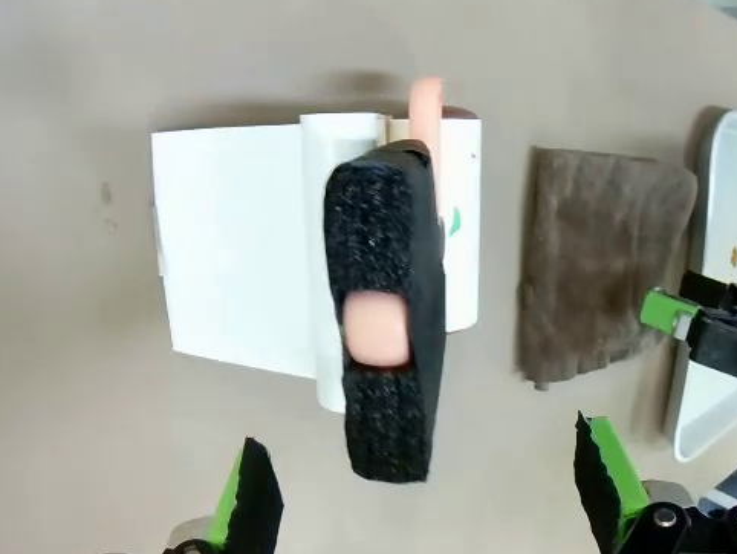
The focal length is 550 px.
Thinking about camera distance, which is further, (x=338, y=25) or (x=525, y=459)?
(x=525, y=459)

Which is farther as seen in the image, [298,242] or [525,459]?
[525,459]

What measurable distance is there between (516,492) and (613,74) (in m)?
0.336

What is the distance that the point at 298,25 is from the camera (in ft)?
0.826

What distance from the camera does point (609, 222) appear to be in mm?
368

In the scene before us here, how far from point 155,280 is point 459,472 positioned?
0.248 metres

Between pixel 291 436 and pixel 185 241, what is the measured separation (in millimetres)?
129

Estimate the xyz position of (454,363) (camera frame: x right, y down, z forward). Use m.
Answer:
(0.055, 0.055, 0.346)

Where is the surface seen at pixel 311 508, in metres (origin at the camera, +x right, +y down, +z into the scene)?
(-0.037, 0.141, 0.318)

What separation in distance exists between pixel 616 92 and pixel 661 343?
246 millimetres

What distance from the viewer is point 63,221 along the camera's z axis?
22.1 cm

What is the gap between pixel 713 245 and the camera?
48.5 centimetres

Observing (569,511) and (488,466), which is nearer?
(488,466)

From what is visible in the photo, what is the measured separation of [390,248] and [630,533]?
0.251 ft

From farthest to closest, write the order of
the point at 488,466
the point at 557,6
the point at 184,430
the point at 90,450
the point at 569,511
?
the point at 569,511 > the point at 488,466 > the point at 557,6 > the point at 184,430 > the point at 90,450

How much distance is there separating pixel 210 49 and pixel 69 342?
149 millimetres

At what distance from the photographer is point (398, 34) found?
27.7 cm

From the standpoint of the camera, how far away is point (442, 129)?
0.749 ft

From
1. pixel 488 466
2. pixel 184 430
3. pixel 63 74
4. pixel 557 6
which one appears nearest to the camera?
pixel 63 74

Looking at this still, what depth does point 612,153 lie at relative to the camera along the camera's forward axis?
1.238 feet

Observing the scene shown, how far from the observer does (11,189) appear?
205 mm

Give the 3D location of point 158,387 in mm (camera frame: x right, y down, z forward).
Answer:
(-105, 54, 258)

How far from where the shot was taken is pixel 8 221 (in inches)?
8.18
